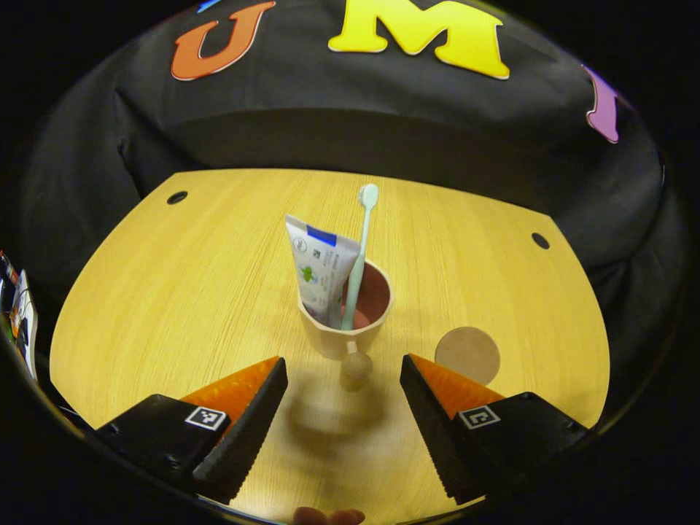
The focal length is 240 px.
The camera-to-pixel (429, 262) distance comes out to 12.4 in.
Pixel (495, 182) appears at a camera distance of 16.9 in.
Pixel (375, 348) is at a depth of 9.0 in.
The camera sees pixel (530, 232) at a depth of 15.5 in.
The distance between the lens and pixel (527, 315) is 10.2 in.
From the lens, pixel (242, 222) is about 13.7 in away.
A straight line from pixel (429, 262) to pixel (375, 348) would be 6.3 in long.
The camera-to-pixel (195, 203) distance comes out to 15.1 in.
